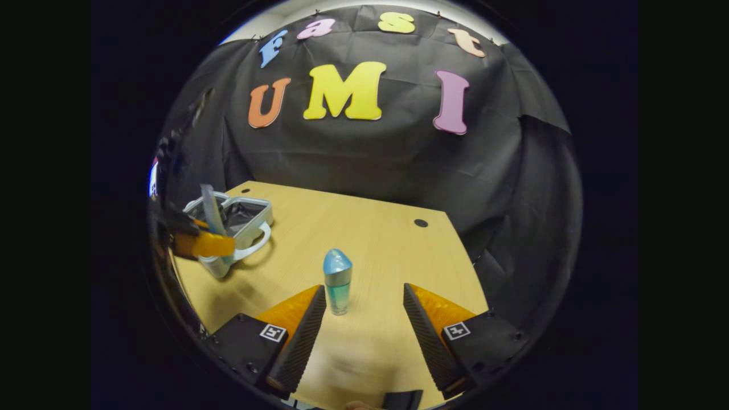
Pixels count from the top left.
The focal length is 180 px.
1. For a two-finger grasp, how wide is the blue cap at (337, 264)?
a) 3.7 centimetres
b) 1.0 centimetres
c) 0.5 centimetres
d) 1.9 centimetres
a)
2. So how far away from us is the blue cap at (337, 264) in this picture?
a) 21.6 centimetres
b) 33.2 centimetres
c) 51.0 centimetres
d) 78.6 centimetres
a)
